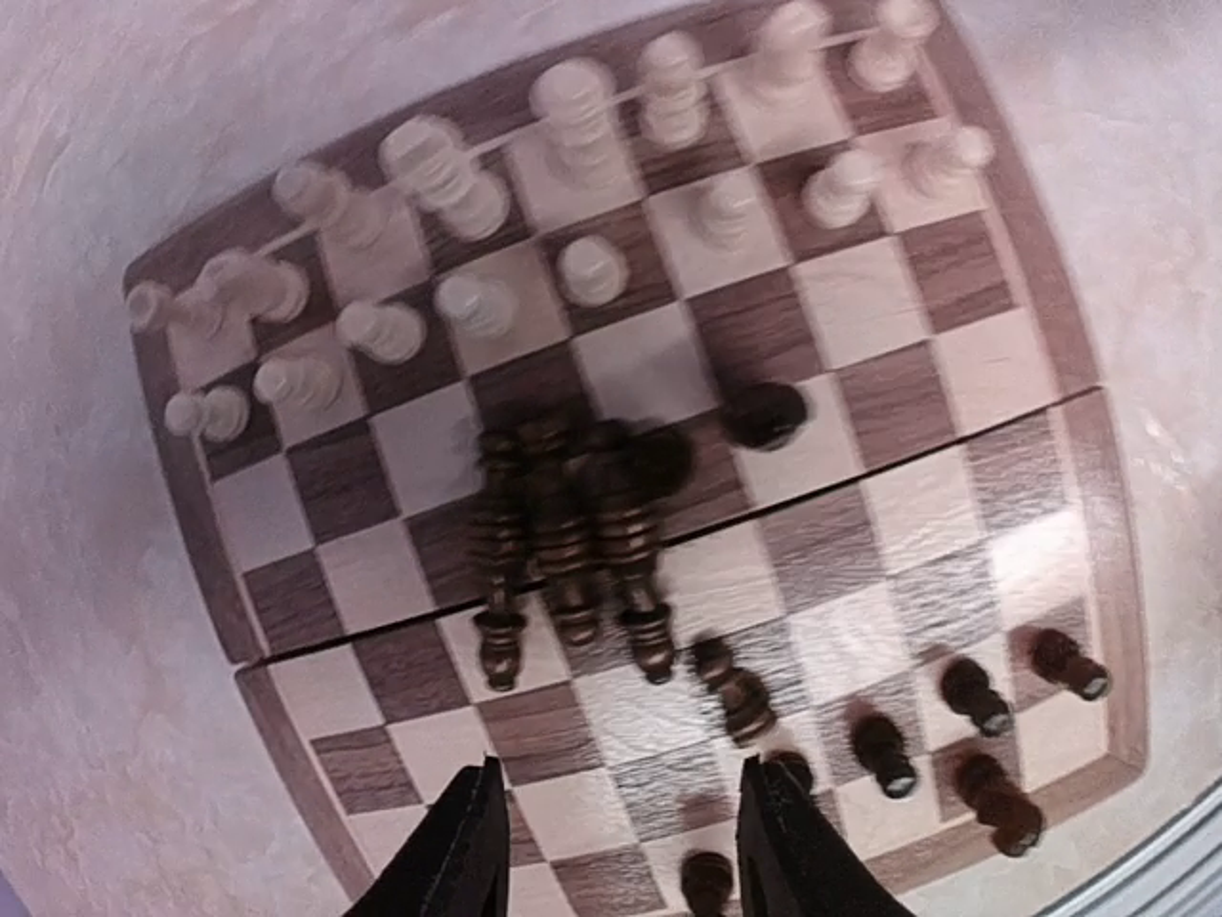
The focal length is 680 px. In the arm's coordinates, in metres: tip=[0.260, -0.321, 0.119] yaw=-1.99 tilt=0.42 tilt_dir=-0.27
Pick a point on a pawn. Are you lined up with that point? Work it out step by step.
Pawn: at (969, 696)
Where the gripper would land: (638, 647)
Gap right in the picture ≈ 0.090 m
Gap up in the picture ≈ -0.019 m
Picture right, in the arm's axes = (cos(yaw), sin(yaw)) = (cos(-1.99), sin(-1.99)) = (-0.407, -0.913)
Picture up, in the arm's axes = (-sin(yaw), cos(yaw)) = (0.913, -0.407)
Move = gap right * picture right + gap up * picture up = 0.090 * (-0.407, -0.913) + (-0.019) * (0.913, -0.407) = (-0.054, -0.074) m
Target = tip + move = (0.260, -0.321) + (-0.054, -0.074) = (0.206, -0.395) m
Length of the move = sqrt((-0.054)^2 + (-0.074)^2) = 0.092 m
Lined up (within 0.02 m)? 0.092 >= 0.02, so no
